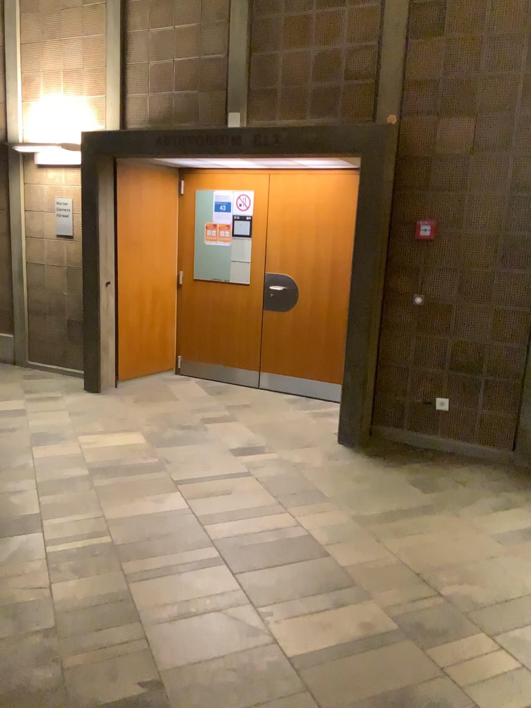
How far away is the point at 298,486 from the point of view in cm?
357

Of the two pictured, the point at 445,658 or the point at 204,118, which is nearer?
the point at 445,658

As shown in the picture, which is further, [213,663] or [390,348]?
[390,348]

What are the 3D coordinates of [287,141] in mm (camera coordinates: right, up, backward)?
(167, 1471, -4207)

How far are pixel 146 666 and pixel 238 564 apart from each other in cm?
73

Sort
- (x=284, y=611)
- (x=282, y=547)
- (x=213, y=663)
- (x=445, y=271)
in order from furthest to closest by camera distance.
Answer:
1. (x=445, y=271)
2. (x=282, y=547)
3. (x=284, y=611)
4. (x=213, y=663)

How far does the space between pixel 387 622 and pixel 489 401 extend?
226 cm

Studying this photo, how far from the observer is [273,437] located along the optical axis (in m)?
4.45

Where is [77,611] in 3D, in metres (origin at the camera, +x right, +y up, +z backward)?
(-0.73, -1.04, -2.30)

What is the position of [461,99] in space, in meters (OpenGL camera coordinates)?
(1.33, 1.66, -3.95)

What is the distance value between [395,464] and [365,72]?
2.78 metres

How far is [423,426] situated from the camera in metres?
4.42

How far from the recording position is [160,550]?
109 inches

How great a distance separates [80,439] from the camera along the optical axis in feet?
13.4

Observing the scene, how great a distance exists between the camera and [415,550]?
9.53 ft

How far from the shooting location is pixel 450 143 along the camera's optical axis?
4020 mm

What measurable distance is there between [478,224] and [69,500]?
315cm

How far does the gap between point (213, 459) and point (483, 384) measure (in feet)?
6.53

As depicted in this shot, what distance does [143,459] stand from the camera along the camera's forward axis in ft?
12.6

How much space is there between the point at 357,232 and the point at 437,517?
196 centimetres

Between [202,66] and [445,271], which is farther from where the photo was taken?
[202,66]

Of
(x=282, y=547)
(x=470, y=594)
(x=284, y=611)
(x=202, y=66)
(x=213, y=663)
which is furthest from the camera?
(x=202, y=66)

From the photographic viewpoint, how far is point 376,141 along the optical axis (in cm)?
398
